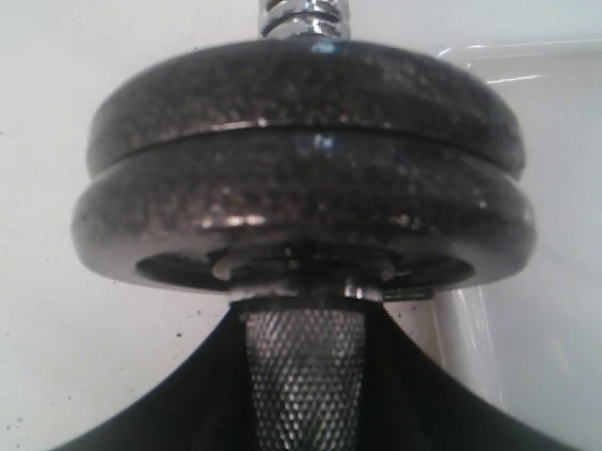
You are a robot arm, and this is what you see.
Q: Which object, point column 481, row 417 or point column 542, row 232, has more distance to the camera?
A: Point column 542, row 232.
Q: Report the depth value at point column 86, row 61. (Unit: centimetres) A rough figure will do.
A: ~20 cm.
Q: For point column 371, row 115 and point column 533, row 340, whose distance to the camera is larger?
A: Point column 533, row 340.
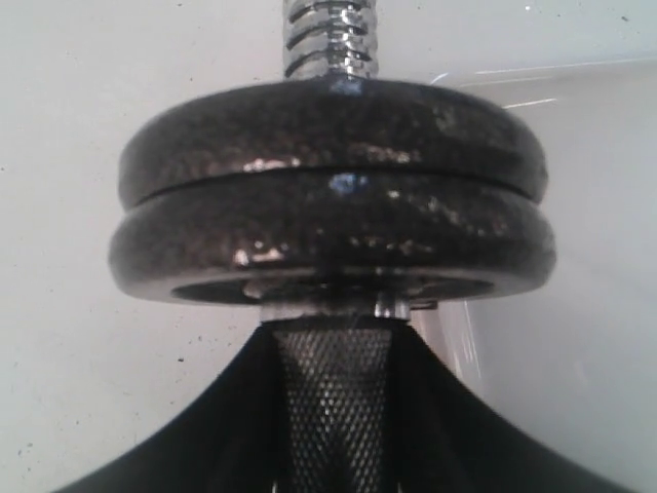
Q: Which object, point column 593, row 462 or point column 564, row 251, has more distance to the camera?
A: Point column 564, row 251.
Q: Report the depth value at point column 624, row 266. (Unit: centimetres) A rough figure will do.
A: ~18 cm.
Q: For point column 23, row 231 and point column 273, row 347, whose distance to the camera is larger?
A: Point column 23, row 231.
